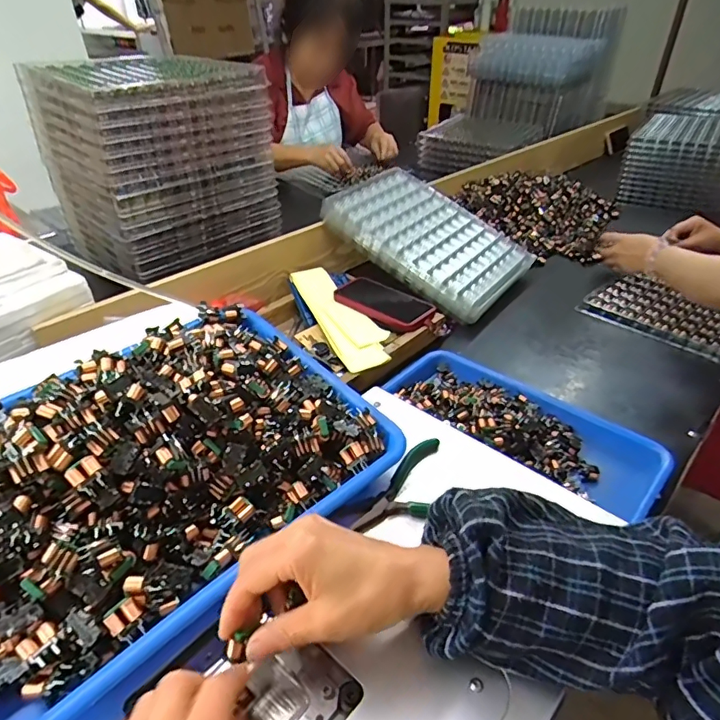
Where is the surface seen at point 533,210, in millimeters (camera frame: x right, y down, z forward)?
(387, -333, 1117)

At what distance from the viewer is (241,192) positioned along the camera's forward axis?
0.95 m

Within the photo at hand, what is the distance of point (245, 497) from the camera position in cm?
35.8

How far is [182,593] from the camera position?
315mm

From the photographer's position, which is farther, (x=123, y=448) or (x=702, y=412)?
(x=702, y=412)

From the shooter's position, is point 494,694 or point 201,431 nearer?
point 494,694

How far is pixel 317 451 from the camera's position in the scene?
38.1 cm

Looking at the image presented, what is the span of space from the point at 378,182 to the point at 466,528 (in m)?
0.86

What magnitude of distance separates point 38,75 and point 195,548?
2.776 ft

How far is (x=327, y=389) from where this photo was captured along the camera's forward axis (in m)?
0.43

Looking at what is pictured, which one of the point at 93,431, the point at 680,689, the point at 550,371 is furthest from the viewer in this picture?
the point at 550,371

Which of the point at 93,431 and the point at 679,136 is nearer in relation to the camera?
the point at 93,431

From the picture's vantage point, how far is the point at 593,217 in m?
1.14

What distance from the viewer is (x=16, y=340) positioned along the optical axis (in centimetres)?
64.5

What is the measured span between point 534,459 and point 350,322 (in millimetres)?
376

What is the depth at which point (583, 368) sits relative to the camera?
744 mm

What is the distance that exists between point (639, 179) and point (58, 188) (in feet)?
4.37

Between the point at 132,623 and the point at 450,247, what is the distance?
78.5cm

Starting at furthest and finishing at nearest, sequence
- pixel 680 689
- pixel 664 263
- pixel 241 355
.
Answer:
pixel 664 263
pixel 241 355
pixel 680 689

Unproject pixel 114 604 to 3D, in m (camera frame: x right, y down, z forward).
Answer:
(-0.143, 0.141, 0.290)

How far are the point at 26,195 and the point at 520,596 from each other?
1.93m

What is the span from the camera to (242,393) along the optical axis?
385mm

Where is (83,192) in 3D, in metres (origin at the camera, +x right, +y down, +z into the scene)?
(-0.475, -0.287, 0.859)
